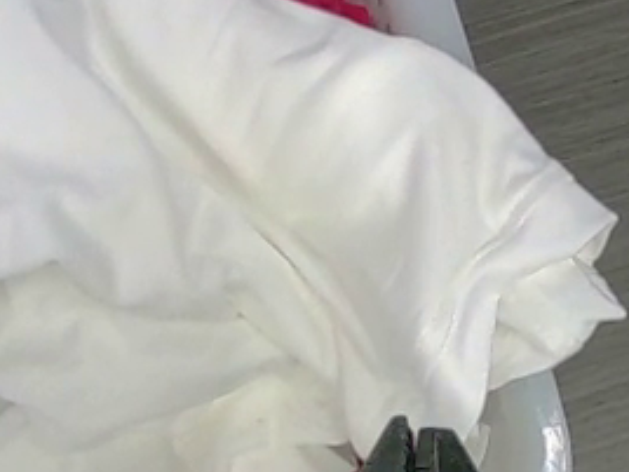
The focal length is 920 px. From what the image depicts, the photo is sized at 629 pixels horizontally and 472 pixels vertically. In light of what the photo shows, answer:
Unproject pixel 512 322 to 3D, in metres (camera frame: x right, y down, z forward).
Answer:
(0.048, 0.021, 0.219)

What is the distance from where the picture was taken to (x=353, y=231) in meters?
0.227

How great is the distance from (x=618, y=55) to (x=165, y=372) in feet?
0.722

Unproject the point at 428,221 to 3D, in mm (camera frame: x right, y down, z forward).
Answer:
(27, -3, 219)

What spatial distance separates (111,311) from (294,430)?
0.065 meters

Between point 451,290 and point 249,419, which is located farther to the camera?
point 249,419

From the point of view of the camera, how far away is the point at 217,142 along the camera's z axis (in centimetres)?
23.9

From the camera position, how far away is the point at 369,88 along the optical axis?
9.10 inches

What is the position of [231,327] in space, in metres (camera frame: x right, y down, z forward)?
(-0.020, 0.023, 0.232)

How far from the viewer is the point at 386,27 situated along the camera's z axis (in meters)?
0.268

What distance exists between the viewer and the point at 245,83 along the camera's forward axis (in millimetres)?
237

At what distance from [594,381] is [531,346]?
0.390 feet

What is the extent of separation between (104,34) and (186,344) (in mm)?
80

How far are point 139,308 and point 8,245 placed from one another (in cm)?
3.2

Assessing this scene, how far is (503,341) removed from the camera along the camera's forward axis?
22.1 cm

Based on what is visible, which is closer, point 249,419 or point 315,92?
point 315,92

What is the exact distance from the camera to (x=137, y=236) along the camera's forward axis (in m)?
0.214

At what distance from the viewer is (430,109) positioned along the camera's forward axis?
0.755ft

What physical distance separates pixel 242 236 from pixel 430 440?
11.0 centimetres

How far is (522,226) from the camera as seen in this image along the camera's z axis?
0.724 feet
